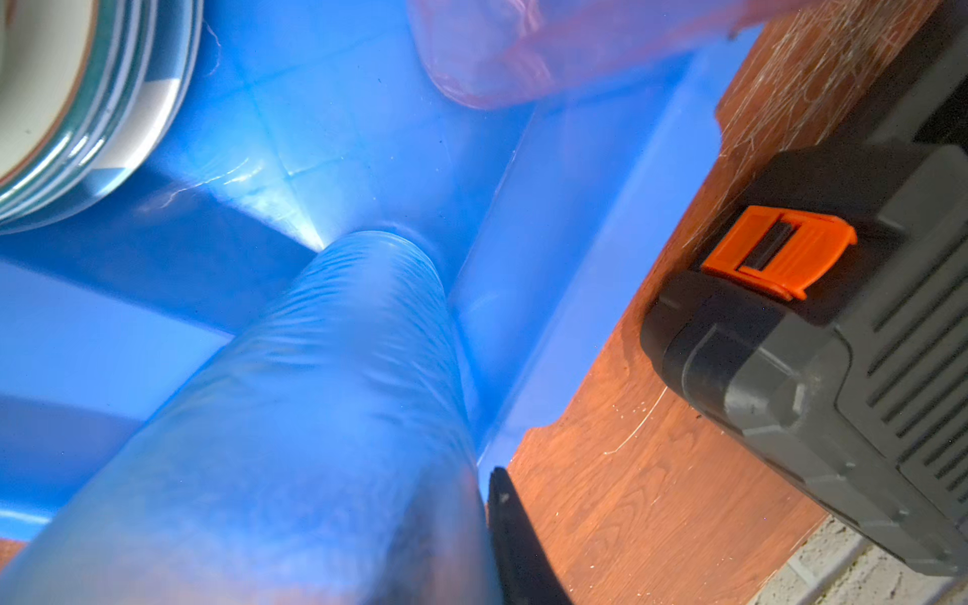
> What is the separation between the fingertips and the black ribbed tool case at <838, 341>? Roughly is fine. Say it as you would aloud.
six inches
